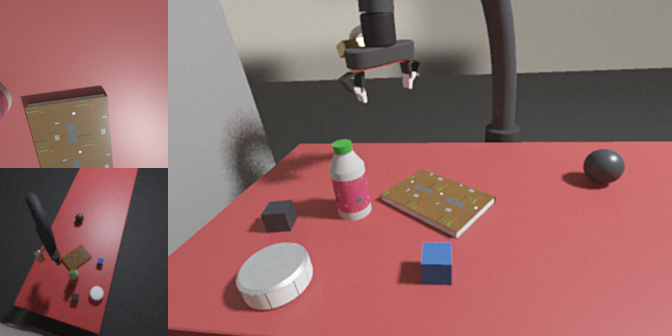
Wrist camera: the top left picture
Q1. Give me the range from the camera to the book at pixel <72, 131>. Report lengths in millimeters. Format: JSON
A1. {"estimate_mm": 272}

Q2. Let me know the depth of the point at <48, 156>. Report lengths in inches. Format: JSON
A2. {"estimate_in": 11.3}

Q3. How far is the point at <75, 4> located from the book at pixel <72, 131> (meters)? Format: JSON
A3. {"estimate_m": 0.179}

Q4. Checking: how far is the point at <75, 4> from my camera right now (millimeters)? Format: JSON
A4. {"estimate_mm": 221}

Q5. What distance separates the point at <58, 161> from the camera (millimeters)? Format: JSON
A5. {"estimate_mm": 292}

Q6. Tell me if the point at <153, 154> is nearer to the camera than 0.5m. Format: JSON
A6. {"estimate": true}

